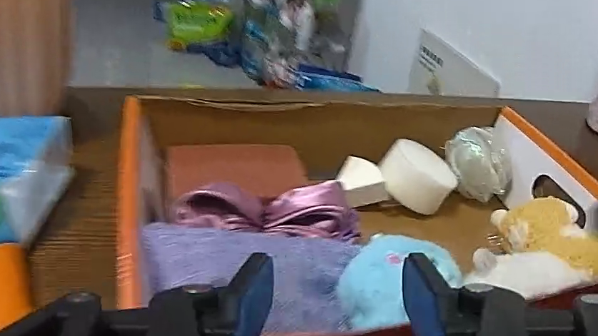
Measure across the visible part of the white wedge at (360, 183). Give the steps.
True size ~ 4.1 cm
Endpoints: (350, 156), (369, 204)
Size in pixels = sqrt((369 - 350)**2 + (204 - 156)**2) = 52 px
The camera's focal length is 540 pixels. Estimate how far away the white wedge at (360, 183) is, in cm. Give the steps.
Depth = focal length * true size / size in pixels = 540 * 4.1 / 52 = 42.6 cm
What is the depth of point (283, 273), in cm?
26.3
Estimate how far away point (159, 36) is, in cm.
284.4
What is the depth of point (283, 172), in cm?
38.4
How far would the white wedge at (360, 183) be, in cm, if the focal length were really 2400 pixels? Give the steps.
Depth = focal length * true size / size in pixels = 2400 * 4.1 / 52 = 189.2 cm
